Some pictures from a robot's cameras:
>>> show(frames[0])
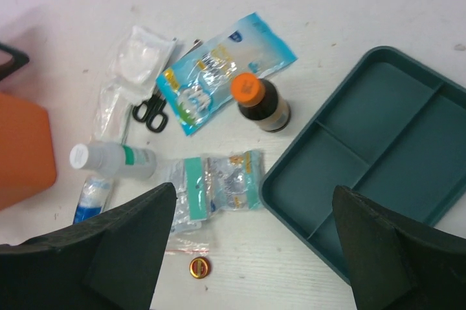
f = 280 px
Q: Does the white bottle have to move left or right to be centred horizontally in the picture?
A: right
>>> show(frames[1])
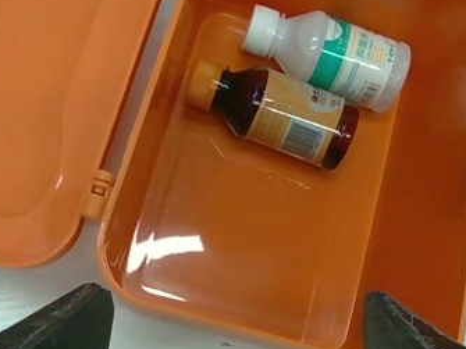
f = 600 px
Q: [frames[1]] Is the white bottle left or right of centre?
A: right
